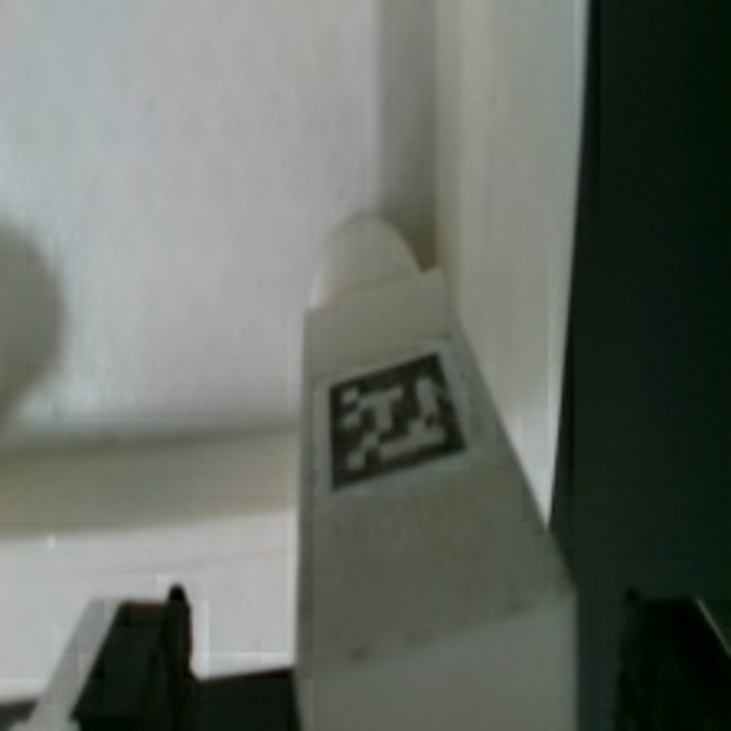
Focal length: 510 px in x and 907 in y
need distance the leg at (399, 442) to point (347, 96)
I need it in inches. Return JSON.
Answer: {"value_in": 2.7}
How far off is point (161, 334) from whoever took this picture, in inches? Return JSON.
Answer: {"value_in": 5.5}
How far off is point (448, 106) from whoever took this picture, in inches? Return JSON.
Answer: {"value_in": 4.8}
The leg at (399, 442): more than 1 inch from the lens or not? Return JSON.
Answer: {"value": true}
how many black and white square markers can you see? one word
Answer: One
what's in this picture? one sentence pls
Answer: A blurry close-up of a long white block with a black and white square marker on it, against a white panel with raised edges.
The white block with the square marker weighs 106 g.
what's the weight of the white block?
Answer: 106 g
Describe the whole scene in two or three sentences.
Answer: A long white block with a square black and white marker runs up from the bottom of the view, with a rounded white end at its far side. It sits by the corner of a pale panel with raised edges, and the area to the right is very dark. The image is blurry, and dark parts of the gripper show along the bottom.
